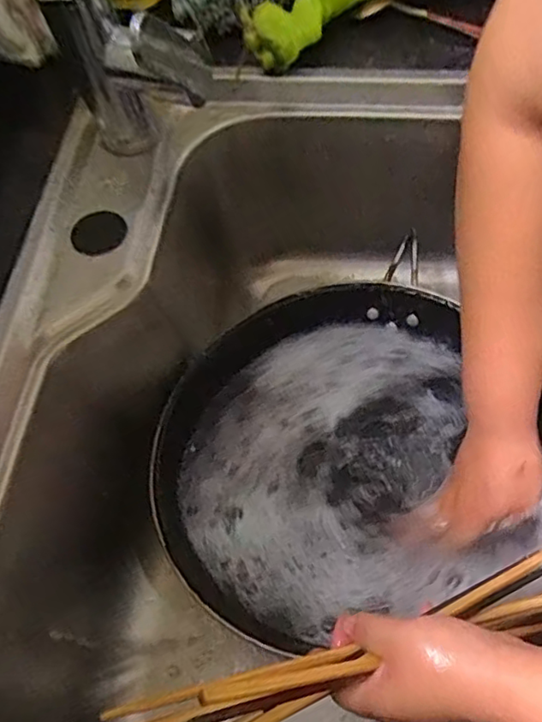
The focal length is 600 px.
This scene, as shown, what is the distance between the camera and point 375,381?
0.549 meters

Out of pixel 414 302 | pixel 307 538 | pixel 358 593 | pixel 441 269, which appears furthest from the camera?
pixel 441 269

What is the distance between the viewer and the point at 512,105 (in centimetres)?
33.0

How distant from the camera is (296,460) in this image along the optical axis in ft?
1.705

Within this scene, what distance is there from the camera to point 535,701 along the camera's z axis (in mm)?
236

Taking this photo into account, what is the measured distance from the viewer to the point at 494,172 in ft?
1.164

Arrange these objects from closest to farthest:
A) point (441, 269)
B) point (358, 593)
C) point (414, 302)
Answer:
point (358, 593), point (414, 302), point (441, 269)

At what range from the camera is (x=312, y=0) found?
0.546 meters

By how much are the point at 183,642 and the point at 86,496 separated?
5.69 inches

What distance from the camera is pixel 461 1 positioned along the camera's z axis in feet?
1.800

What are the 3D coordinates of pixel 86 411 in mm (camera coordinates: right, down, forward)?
(-135, 45, 495)

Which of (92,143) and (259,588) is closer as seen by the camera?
(259,588)

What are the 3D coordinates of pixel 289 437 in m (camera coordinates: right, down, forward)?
(0.019, 0.071, 0.530)

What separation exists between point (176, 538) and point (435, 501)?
20.8 centimetres

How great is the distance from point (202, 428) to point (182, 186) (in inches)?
7.83

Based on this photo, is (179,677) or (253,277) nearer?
(179,677)

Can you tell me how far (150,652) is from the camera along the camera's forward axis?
48.9 cm

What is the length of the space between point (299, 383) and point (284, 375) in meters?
0.015

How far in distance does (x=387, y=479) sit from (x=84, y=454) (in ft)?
0.807

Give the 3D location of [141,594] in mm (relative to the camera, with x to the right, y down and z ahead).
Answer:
(-105, 198, 505)

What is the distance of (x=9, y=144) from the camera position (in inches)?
22.87

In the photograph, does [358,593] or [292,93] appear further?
[292,93]

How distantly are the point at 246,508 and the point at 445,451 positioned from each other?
183mm
